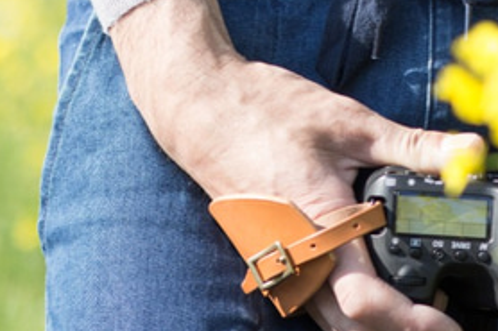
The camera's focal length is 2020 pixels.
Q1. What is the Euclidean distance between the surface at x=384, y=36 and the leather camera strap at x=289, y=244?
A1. Roughly 131 mm.

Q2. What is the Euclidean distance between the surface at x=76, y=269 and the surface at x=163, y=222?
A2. Roughly 53 mm.

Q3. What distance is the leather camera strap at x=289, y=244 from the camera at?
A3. Approximately 970 mm.

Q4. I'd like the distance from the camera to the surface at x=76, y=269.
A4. Approximately 1029 mm.

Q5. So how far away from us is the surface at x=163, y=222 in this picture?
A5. Approximately 1015 mm.

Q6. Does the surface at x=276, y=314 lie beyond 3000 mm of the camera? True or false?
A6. false

